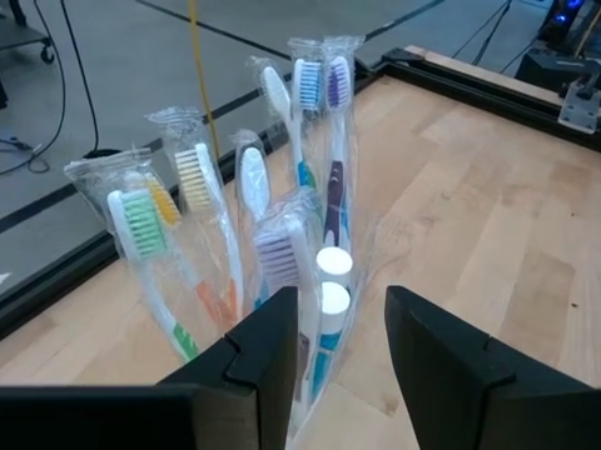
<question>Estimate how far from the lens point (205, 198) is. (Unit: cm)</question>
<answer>19.7</answer>
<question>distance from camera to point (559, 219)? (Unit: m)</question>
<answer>0.455</answer>
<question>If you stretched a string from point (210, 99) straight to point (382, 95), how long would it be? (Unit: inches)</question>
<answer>73.7</answer>
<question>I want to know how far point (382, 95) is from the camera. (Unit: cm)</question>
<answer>63.4</answer>
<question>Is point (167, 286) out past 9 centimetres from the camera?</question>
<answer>Yes</answer>
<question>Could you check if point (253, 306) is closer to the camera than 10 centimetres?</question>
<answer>No</answer>
